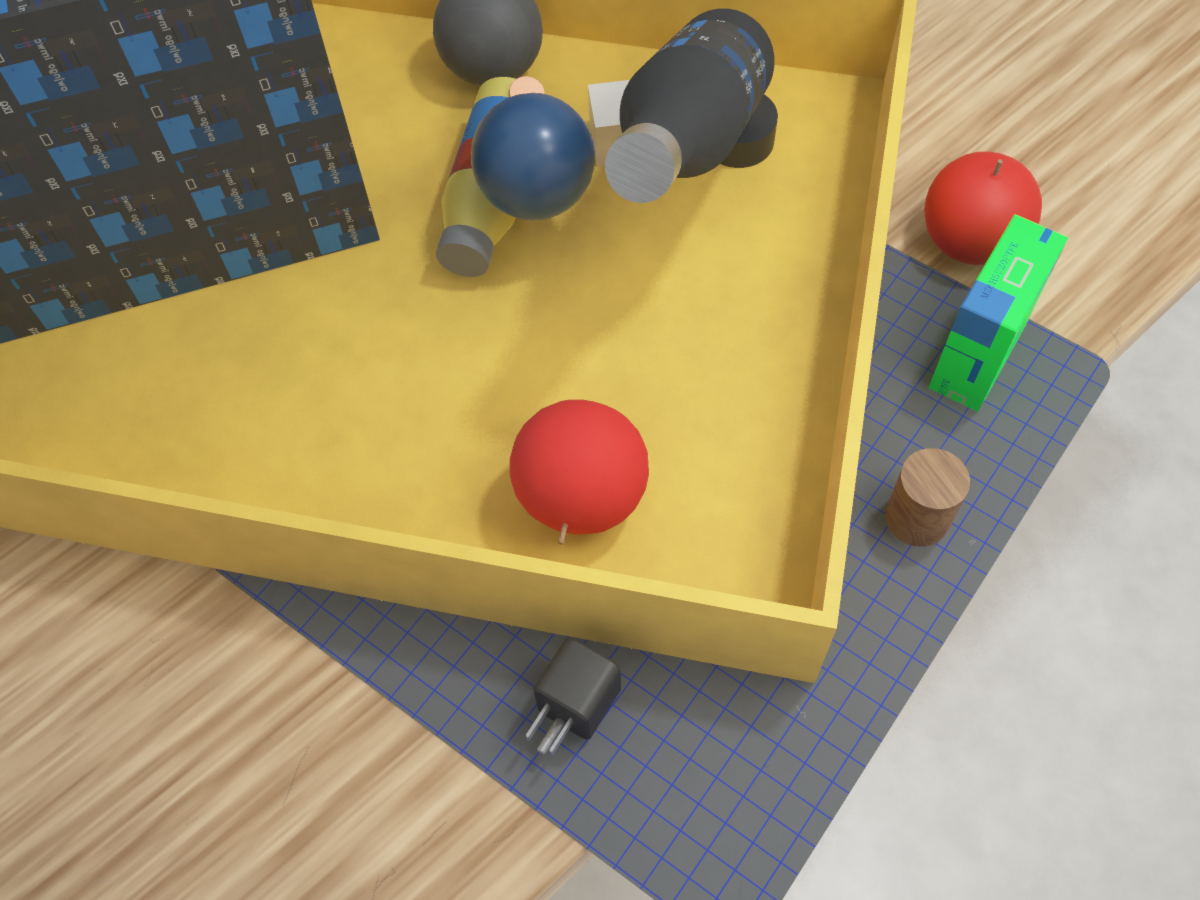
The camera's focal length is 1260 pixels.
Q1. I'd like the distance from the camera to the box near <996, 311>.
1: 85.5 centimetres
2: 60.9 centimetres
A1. 2

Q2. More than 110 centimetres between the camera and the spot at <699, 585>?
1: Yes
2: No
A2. 2

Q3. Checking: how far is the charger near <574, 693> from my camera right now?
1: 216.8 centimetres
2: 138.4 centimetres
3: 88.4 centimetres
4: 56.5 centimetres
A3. 4

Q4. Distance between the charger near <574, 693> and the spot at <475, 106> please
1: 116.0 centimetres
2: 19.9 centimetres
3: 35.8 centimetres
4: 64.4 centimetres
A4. 3

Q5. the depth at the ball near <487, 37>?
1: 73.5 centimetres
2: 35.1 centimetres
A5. 1

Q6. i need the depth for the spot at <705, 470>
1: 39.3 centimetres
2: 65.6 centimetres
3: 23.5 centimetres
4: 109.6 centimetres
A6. 2

